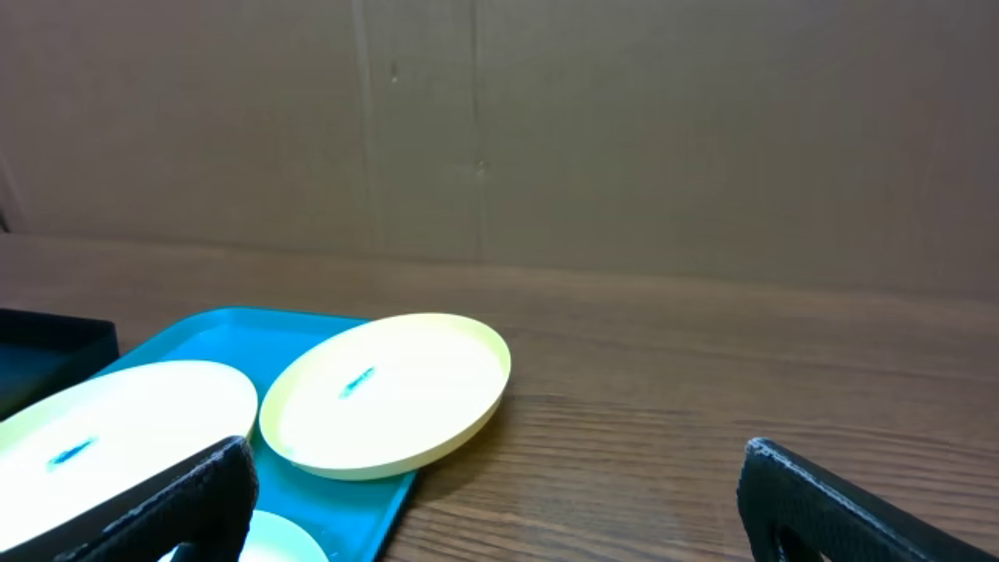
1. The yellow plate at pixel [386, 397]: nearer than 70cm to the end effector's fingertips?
yes
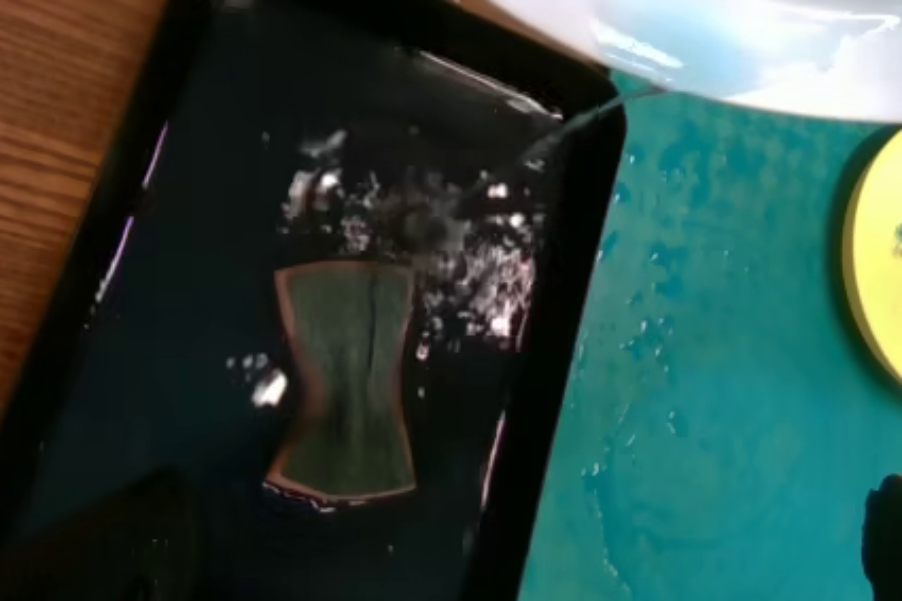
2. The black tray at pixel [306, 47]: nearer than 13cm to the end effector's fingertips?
no
